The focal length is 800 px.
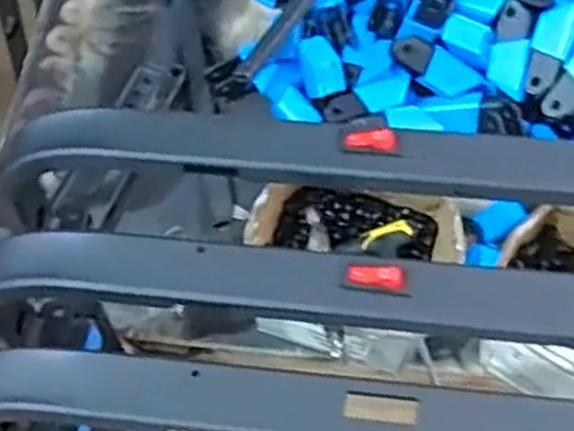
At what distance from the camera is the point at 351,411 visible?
0.33m

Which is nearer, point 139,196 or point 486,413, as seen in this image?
point 486,413

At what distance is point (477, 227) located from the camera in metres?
0.70

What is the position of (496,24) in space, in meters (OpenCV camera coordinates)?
(0.184, -0.168, 0.703)

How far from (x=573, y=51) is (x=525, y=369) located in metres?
0.28

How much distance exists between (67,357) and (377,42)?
0.50 m

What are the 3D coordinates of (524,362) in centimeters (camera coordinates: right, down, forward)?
(17.7, 11.0, 60.1)

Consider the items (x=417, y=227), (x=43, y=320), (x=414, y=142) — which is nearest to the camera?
(x=414, y=142)

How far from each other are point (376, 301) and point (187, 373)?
0.09 m

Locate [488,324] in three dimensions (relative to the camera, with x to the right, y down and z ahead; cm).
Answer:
(8.8, 4.8, 35.2)

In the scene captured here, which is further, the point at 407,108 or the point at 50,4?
the point at 50,4

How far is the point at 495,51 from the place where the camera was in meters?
0.71

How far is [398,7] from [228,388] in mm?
495

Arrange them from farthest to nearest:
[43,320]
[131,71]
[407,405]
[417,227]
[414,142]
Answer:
1. [131,71]
2. [417,227]
3. [43,320]
4. [414,142]
5. [407,405]

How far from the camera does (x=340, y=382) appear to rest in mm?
334

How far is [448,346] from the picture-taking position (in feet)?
2.19

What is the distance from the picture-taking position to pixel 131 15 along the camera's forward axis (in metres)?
0.81

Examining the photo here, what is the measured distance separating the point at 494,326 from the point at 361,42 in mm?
456

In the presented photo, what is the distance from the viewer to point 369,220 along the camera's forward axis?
691 mm

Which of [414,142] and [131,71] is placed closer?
[414,142]

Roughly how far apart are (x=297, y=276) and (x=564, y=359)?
0.31m

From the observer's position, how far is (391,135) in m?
0.38

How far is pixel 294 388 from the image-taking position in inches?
13.20
